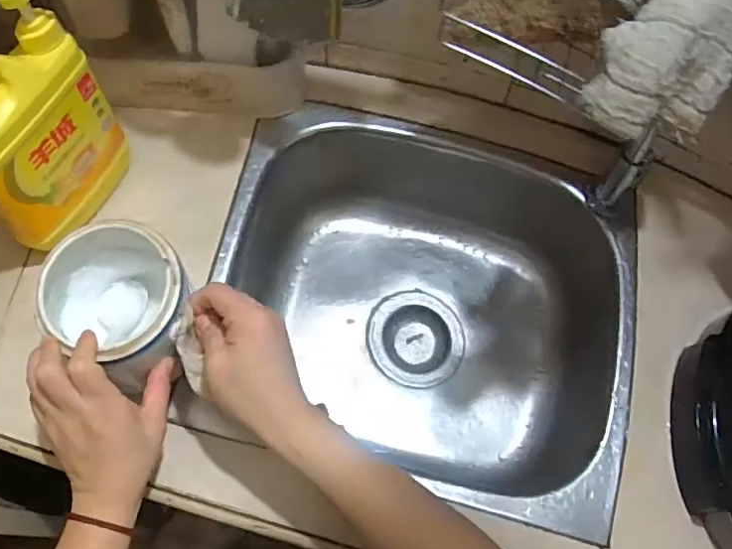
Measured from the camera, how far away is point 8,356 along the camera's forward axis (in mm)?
505

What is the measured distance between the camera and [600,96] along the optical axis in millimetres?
310

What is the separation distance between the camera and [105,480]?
378mm

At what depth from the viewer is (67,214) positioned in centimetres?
51.0

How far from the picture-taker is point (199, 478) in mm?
467
